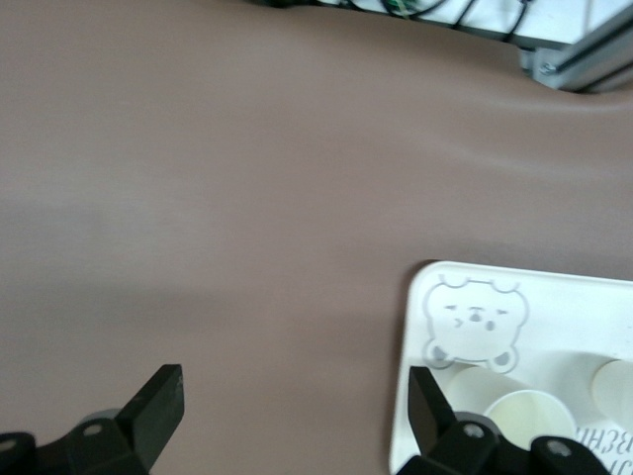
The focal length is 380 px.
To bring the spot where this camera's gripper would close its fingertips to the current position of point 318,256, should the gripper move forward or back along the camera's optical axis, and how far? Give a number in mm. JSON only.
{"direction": "forward", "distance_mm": 194}

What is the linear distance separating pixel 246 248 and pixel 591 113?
360mm

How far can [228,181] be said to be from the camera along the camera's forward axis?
0.353 metres

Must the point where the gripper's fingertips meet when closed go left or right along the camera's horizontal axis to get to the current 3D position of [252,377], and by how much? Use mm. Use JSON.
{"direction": "left", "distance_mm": 52}

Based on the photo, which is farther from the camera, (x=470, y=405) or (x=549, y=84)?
(x=549, y=84)

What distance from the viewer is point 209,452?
35.1 cm

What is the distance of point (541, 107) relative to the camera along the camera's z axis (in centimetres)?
37.0

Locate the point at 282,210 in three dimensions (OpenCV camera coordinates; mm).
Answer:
(-34, -29, 356)

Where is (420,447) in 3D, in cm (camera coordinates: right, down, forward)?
(3.5, 7.0, 13.0)

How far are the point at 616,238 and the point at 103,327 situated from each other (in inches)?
19.55

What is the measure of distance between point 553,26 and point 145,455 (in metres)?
0.478

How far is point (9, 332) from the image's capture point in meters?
0.342

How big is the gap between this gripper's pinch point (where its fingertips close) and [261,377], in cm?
20.5

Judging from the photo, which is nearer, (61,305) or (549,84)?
(61,305)

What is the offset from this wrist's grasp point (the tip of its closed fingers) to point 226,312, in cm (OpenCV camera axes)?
(-7.5, 0.3, 18.9)

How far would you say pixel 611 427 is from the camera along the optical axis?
0.372 metres

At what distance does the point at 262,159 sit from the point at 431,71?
0.182 metres

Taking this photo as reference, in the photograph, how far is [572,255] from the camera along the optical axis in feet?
1.219

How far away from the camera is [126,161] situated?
1.141ft

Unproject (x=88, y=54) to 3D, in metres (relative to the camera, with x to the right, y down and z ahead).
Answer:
(-0.211, -0.170, 0.346)

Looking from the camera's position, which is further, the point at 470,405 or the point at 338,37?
the point at 338,37

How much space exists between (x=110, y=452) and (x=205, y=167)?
0.954 ft

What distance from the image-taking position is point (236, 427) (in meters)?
0.353

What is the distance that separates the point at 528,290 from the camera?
0.366m

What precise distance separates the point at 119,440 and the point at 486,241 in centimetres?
34.5
